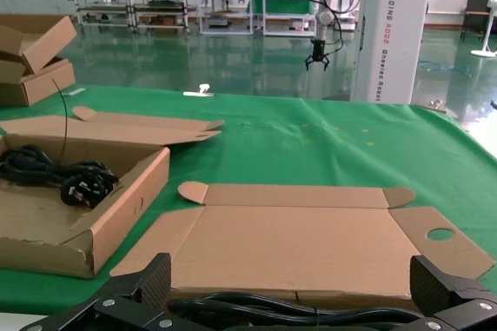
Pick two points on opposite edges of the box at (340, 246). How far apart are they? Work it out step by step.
Physical size ~ 33.9 cm
Edge pixels: (137, 242), (481, 250)
Apparent size = sqrt((481 - 137)**2 + (250 - 242)**2) = 344 px
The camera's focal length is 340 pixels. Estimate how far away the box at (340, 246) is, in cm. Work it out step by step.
Distance from the camera = focal length * physical size / apparent size = 340 * 33.9 / 344 = 33.5 cm
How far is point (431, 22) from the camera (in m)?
5.638
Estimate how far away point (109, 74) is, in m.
3.434
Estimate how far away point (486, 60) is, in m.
4.331
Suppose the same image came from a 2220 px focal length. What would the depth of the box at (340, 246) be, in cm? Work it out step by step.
Distance from the camera = focal length * physical size / apparent size = 2220 * 33.9 / 344 = 218.8 cm
